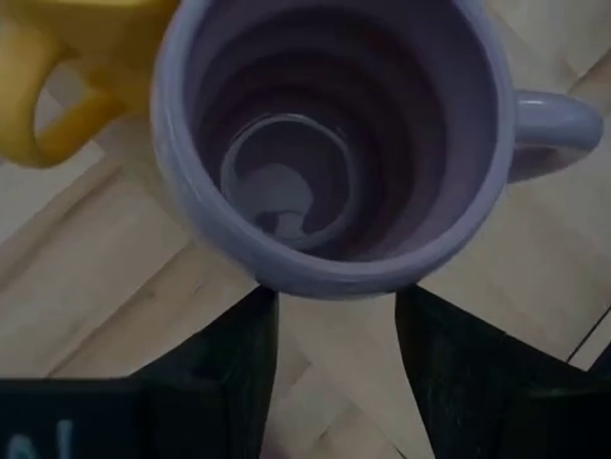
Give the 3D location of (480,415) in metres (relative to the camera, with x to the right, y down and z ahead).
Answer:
(0.029, 0.030, 0.066)

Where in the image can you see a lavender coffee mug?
[329, 140]

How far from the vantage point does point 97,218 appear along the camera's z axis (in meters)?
0.311

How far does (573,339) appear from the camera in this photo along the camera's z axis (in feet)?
1.267

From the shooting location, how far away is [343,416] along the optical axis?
13.37 inches

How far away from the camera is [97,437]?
0.115 feet

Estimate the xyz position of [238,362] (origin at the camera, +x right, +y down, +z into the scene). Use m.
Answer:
(-0.011, 0.021, 0.065)

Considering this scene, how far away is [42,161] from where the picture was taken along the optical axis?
4.63 inches

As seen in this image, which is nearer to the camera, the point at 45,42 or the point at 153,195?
the point at 45,42

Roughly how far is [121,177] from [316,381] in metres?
0.224

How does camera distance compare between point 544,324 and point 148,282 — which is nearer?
point 148,282

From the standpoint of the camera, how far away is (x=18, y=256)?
29.9 centimetres

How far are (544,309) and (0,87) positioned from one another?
42.5 centimetres

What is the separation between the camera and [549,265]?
1.266 feet

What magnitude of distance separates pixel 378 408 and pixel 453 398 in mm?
138

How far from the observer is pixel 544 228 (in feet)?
1.269

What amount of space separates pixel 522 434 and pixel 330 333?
144 millimetres

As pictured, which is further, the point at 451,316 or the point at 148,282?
the point at 148,282
